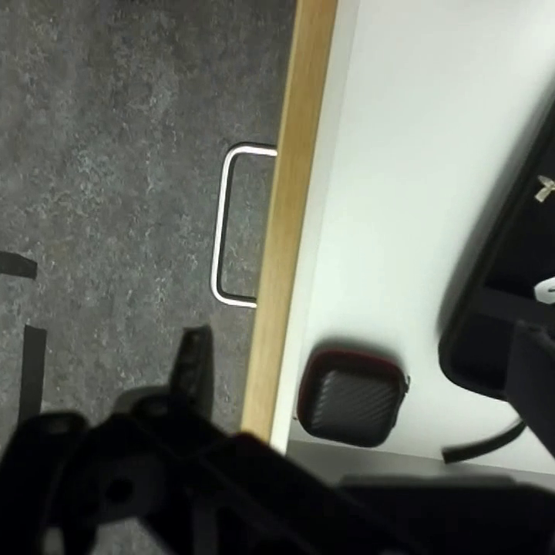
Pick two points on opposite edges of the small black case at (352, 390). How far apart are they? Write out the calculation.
Real size ≈ 7.3 cm
Endpoints: (341, 442), (361, 352)
Size in the image = √((361 − 341)² + (442 − 352)²) = 92 px
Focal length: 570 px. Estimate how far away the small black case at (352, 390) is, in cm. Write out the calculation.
Depth = focal length × real size ÷ size in the image = 570 × 7.3 ÷ 92 = 45.2 cm
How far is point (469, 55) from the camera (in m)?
0.371
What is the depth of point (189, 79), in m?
1.056
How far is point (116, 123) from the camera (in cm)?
108.7
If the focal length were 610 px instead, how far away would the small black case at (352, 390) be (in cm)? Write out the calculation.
Depth = focal length × real size ÷ size in the image = 610 × 7.3 ÷ 92 = 48.4 cm
